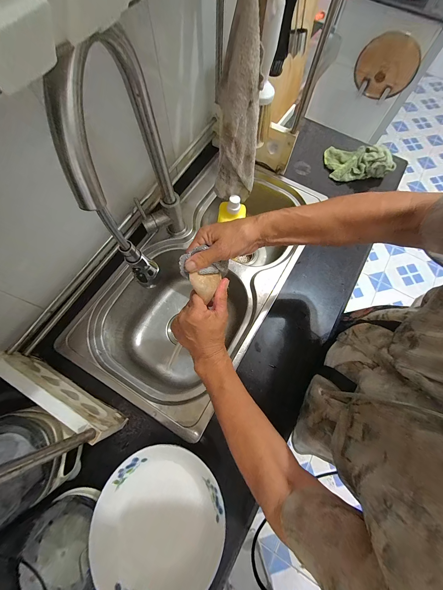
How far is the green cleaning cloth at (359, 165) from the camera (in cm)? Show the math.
Endpoints: (323, 165), (396, 164)
Actual span ≈ 21.9 cm
Apparent span = √((396 − 323)² + (165 − 164)²) = 73 px
Focal length ≈ 230 px
Distance from the camera = focal length × actual span ÷ apparent span = 230 × 21.9 ÷ 73 = 69.0 cm
